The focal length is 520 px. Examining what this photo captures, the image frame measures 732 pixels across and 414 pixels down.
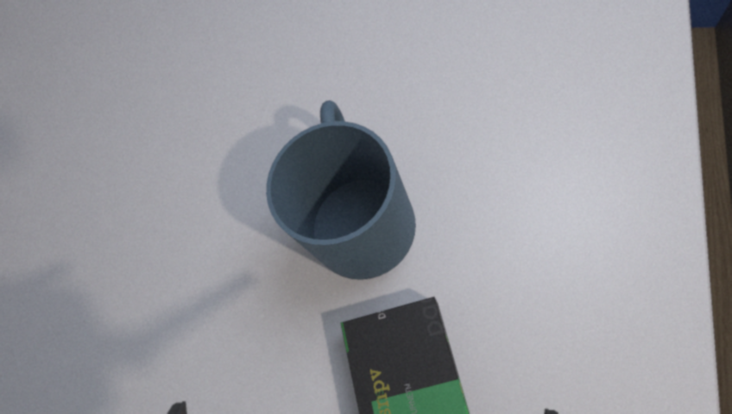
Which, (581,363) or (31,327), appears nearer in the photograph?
(581,363)

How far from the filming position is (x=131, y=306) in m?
0.418

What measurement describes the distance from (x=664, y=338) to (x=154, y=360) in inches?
14.06

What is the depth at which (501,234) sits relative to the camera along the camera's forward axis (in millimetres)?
373

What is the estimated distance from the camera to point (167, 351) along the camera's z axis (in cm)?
39.7

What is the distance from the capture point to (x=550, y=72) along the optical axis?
1.343ft

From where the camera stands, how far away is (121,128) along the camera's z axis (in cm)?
48.7

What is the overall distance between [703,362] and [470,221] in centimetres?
16.8

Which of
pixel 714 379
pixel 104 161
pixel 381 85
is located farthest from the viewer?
pixel 104 161

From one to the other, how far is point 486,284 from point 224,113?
0.273 metres

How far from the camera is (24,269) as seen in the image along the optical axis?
1.491ft

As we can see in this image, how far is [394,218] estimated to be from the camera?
0.323 m

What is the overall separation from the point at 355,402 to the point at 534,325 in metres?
0.132

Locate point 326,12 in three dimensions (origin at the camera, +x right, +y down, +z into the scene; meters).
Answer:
(-0.036, -0.180, 0.482)

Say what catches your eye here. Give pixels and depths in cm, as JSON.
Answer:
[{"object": "mug", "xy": [342, 197], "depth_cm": 40.6}]

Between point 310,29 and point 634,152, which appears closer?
point 634,152

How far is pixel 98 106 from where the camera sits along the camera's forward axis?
0.504 m

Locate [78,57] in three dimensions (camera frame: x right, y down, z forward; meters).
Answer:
(-0.296, -0.154, 0.534)
